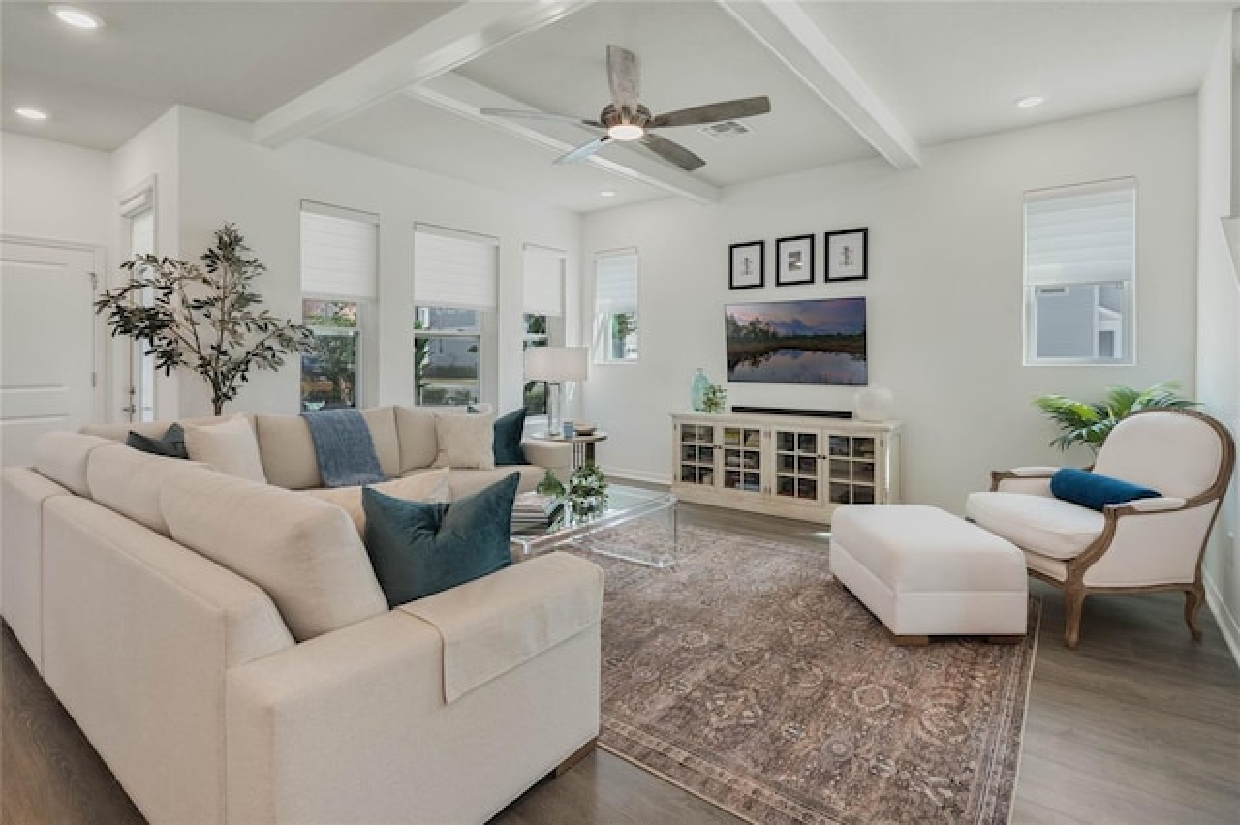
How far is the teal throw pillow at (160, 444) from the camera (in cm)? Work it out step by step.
Endpoints: (125, 439), (187, 448)
Real size ~ 28.2 cm
Apparent size = sqrt((187 - 125)**2 + (448 - 439)**2) = 63 px
Focal length ~ 650 px
Distance from the camera = focal length * real size / apparent size = 650 * 28.2 / 63 = 291.0 cm
